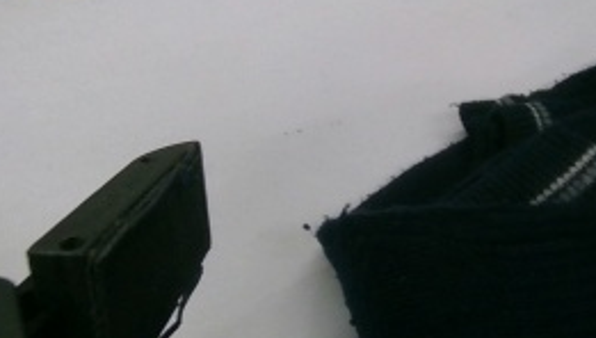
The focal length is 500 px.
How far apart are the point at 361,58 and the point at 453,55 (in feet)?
0.157

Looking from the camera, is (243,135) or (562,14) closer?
(243,135)

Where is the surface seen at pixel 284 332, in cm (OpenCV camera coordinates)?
(-0.4, 5.2, 16.6)

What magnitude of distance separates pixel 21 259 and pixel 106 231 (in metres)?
0.139

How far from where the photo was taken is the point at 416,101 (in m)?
0.228

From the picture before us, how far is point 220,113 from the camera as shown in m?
0.228

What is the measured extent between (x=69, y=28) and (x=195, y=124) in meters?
0.102

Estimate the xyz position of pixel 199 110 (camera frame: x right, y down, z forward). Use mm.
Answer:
(-43, -27, 229)

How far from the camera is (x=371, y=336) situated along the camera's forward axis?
0.146 metres

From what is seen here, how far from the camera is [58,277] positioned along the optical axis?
6.7cm

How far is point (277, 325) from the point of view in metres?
0.167

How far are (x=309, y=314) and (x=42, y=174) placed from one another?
0.400ft

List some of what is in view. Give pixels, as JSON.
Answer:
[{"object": "knit", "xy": [517, 272]}]

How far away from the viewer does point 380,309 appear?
146 mm

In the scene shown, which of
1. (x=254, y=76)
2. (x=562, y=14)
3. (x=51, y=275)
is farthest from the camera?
(x=562, y=14)

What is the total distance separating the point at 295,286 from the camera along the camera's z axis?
0.573 ft

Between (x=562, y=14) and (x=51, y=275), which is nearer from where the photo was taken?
(x=51, y=275)

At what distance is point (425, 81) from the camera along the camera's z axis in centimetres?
23.5
